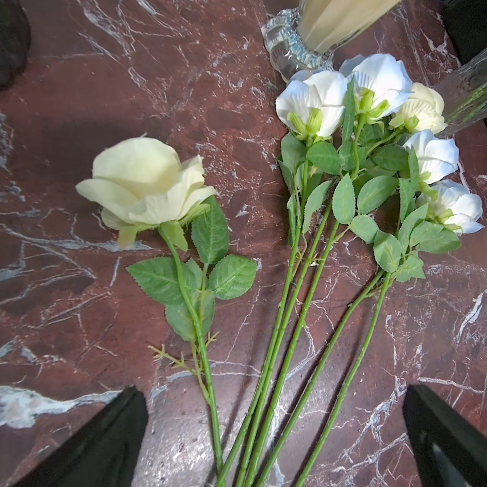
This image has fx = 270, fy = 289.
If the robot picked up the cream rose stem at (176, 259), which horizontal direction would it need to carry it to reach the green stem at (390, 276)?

right

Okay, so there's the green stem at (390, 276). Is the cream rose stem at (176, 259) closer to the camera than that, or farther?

closer

